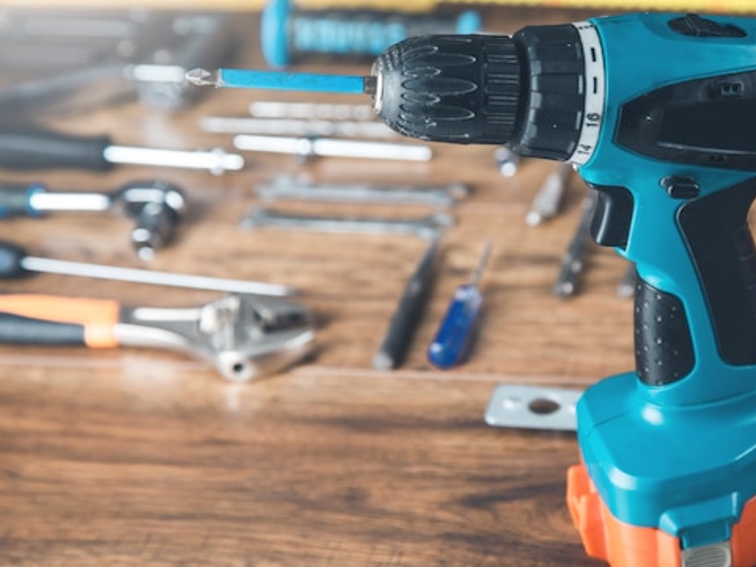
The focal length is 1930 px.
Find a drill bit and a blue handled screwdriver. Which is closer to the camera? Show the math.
Drill bit: pixel (283, 80), depth ≈ 75.0 cm
Blue handled screwdriver: pixel (459, 321), depth ≈ 94.2 cm
Depths: 75.0 < 94.2
Answer: drill bit
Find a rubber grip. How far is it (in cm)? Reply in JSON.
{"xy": [731, 272], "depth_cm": 79.1}
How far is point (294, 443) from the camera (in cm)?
88.9
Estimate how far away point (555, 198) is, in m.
1.030
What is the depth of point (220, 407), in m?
0.913
